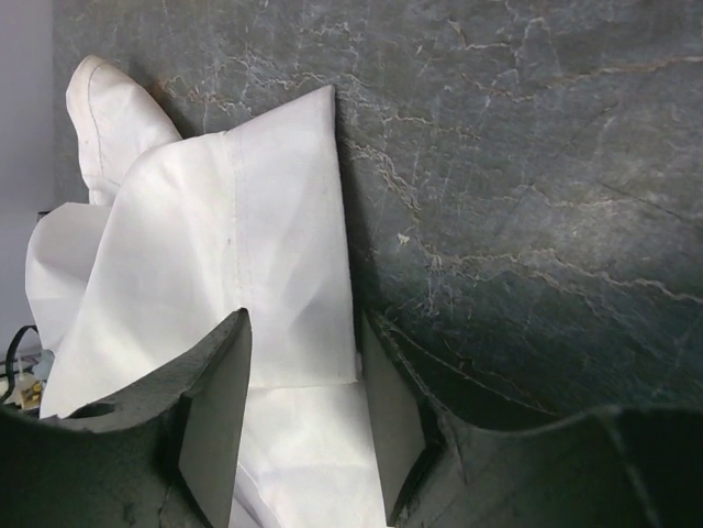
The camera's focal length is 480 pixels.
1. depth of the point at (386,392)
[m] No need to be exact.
~0.10 m
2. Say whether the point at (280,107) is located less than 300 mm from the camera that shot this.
yes
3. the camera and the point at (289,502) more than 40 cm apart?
no
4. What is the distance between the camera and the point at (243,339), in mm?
~129 mm
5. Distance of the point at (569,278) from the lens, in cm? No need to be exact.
~11 cm
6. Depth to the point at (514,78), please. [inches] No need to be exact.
~4 in
